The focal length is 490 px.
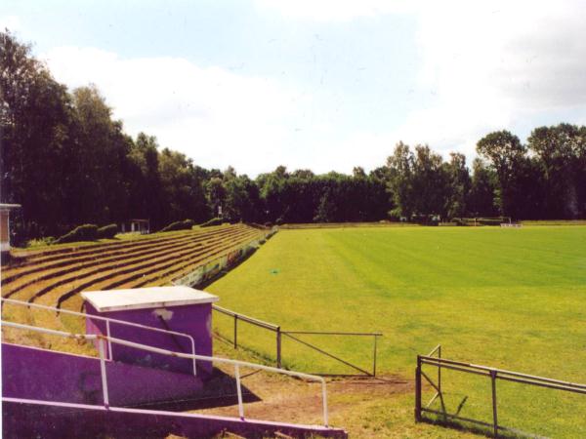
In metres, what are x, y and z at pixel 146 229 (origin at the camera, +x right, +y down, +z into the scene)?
(-21.86, 1.53, 72.56)

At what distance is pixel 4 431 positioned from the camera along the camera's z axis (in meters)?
4.80

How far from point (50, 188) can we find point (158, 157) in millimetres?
37485

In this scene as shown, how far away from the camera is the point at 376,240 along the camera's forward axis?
57.2m

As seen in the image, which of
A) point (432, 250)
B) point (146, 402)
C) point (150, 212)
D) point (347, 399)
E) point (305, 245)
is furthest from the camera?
point (150, 212)

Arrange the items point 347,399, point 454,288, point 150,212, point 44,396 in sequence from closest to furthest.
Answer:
1. point 44,396
2. point 347,399
3. point 454,288
4. point 150,212

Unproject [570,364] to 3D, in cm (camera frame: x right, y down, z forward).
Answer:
(761, 397, 1336)

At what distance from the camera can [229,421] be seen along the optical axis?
20.1 ft

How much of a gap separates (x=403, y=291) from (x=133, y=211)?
55.1 meters

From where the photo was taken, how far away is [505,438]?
8375 millimetres

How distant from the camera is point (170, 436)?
217 inches

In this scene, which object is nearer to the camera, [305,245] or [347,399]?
[347,399]

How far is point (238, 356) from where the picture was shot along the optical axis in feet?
43.3

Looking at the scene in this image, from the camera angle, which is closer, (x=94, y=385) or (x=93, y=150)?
(x=94, y=385)

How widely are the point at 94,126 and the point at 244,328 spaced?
40247 millimetres

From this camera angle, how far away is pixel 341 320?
744 inches

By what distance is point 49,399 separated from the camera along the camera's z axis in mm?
6547

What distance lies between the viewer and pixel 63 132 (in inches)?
1644

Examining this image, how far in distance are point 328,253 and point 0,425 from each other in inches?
1565

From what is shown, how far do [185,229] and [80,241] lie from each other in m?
27.2

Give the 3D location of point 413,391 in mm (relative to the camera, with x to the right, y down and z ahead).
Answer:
(2781, 3974, 11250)

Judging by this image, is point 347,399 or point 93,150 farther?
point 93,150

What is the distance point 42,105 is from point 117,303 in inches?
1406
